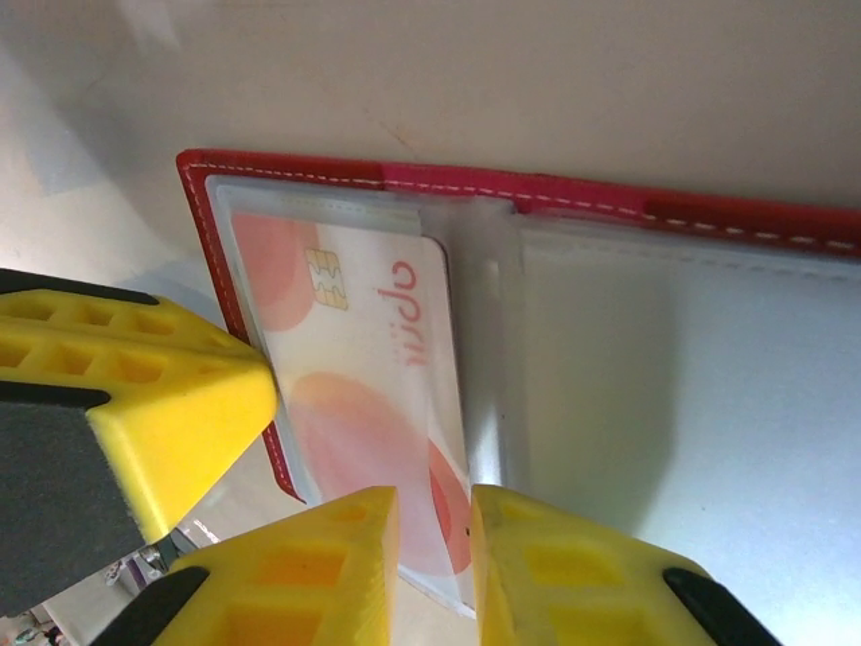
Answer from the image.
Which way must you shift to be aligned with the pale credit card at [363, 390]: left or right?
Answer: That's left.
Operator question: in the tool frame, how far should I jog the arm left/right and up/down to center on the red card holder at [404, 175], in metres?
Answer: It's 0.005 metres left and 0.056 metres up in the gripper's frame.
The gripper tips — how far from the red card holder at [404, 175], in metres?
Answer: 0.058 metres, roughly.
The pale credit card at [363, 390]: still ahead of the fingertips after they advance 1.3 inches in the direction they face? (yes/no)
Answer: no
